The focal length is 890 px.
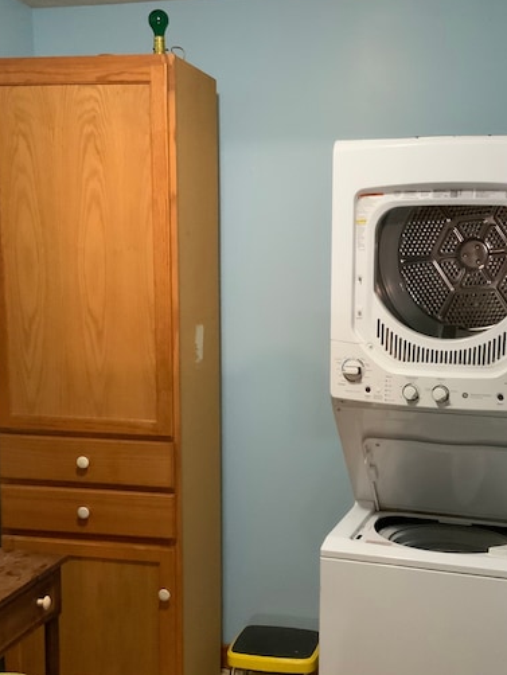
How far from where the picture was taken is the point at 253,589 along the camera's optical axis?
10.4ft

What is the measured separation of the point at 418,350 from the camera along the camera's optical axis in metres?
2.31

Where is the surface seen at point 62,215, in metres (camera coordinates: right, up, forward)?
(-0.56, 0.36, 2.69)

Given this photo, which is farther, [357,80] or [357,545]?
[357,80]

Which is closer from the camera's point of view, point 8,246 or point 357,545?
point 357,545

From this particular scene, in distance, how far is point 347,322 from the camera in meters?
2.37

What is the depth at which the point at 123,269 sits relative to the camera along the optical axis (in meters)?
2.65

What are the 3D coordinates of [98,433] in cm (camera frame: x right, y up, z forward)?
(-47, -29, 272)

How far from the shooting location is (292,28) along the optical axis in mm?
2997

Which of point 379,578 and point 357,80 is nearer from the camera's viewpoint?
point 379,578

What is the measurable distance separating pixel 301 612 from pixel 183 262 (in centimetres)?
135

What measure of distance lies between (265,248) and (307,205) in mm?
204

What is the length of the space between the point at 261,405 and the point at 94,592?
849mm

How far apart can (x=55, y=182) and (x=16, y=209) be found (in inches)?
5.8

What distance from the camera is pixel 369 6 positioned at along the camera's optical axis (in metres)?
2.92

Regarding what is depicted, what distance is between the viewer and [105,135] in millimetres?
2633

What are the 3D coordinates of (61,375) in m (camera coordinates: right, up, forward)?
(-0.58, -0.12, 2.73)

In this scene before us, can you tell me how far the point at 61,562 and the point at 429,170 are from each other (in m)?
1.40

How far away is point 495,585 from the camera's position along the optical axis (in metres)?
2.10

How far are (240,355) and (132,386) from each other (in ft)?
1.85

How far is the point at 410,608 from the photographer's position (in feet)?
7.16
